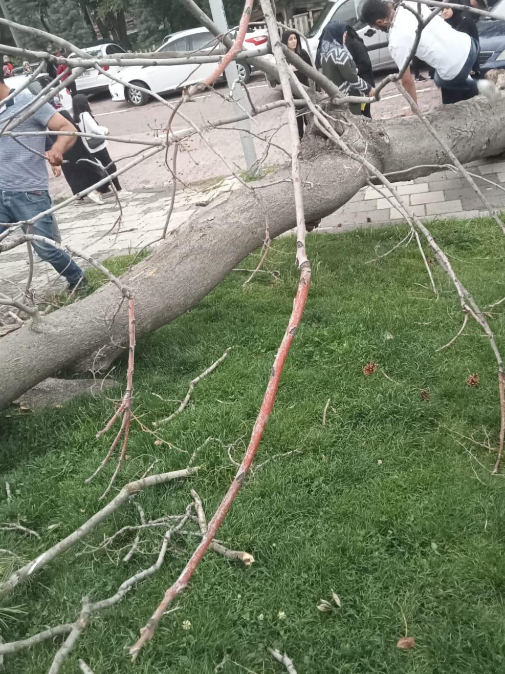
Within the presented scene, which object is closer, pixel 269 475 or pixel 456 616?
pixel 456 616

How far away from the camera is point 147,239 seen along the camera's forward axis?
6666mm

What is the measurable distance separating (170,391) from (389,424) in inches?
51.7

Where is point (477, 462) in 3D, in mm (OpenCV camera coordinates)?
(1005, 558, 2755)

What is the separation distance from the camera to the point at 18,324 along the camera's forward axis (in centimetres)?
382

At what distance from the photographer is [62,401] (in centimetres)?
374

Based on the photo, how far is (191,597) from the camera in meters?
2.41

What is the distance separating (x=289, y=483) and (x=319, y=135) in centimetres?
293

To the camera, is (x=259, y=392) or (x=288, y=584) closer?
(x=288, y=584)

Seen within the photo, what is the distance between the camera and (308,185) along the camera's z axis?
429 cm

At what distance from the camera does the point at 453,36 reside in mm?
5014

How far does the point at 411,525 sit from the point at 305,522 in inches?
17.2

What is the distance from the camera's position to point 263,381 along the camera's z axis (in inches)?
140

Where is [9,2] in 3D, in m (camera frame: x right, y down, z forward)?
(-10.73, -14.74, 25.85)

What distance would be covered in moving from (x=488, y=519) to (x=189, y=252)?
2381 millimetres

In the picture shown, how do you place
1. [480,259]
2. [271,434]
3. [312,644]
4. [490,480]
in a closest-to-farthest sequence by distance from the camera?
[312,644] → [490,480] → [271,434] → [480,259]

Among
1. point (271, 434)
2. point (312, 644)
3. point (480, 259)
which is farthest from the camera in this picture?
point (480, 259)

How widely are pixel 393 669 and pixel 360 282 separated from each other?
2.86 meters

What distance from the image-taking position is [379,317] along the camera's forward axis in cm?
395

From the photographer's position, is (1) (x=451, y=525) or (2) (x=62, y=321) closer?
(1) (x=451, y=525)

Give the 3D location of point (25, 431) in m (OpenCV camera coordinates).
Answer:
(-1.32, 0.55, 3.53)

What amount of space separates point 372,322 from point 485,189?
2.61m

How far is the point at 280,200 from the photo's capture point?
4335 millimetres
